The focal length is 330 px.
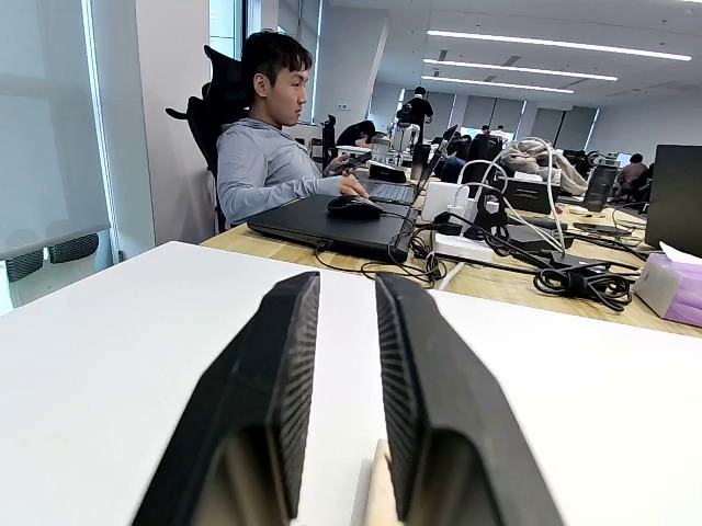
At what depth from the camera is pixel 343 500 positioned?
0.532 ft

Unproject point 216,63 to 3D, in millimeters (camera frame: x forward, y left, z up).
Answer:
(958, 382, 600)

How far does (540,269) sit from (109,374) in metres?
0.570

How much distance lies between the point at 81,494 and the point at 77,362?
0.375 ft

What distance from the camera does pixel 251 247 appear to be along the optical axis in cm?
51.2

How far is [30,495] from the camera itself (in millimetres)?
148

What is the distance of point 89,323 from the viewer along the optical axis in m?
0.277

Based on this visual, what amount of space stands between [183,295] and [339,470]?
9.64 inches

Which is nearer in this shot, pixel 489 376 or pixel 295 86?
pixel 489 376

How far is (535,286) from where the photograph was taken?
479 millimetres

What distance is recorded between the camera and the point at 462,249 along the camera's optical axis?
0.540 meters

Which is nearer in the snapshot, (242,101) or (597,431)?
(597,431)

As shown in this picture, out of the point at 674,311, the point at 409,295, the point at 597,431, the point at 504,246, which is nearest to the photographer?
the point at 409,295

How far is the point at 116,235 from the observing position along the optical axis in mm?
1392

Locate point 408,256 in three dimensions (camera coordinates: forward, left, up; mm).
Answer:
(534, -95, 23)

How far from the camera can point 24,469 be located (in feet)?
0.521

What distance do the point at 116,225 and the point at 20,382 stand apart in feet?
4.615

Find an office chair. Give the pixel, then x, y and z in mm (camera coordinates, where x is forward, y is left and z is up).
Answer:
(208, 109), at (993, 419, 484)
